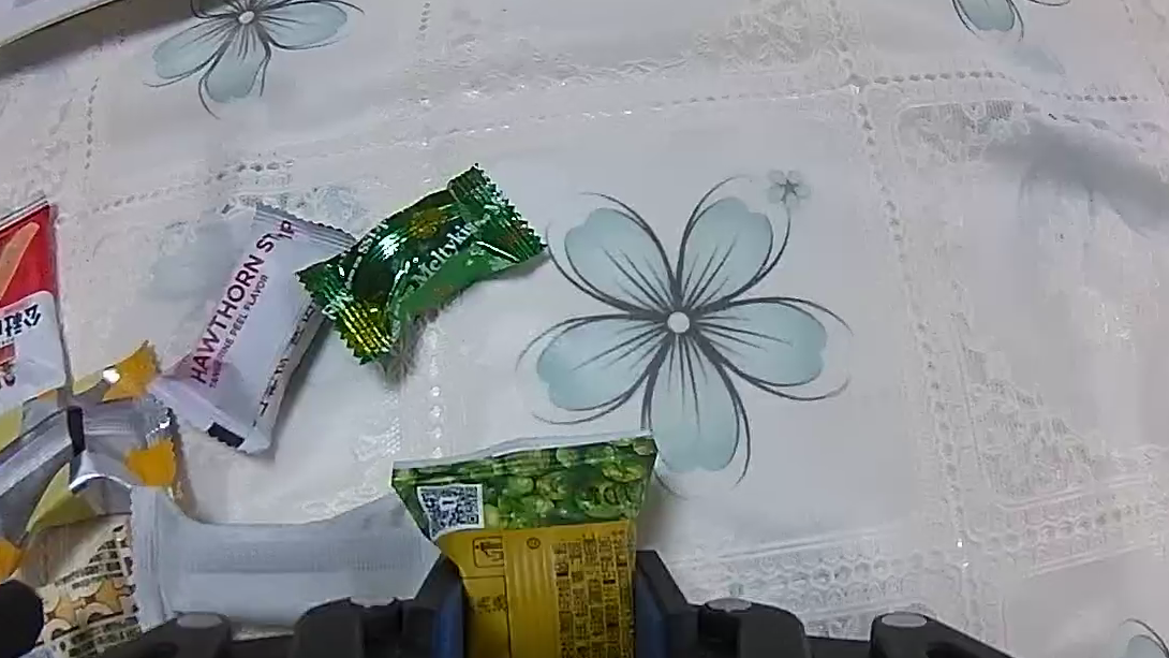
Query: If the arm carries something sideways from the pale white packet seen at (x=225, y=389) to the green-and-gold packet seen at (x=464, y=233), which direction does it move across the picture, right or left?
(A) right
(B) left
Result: A
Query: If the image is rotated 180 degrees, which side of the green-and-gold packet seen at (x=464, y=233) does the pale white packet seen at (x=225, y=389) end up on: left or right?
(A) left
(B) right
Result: B
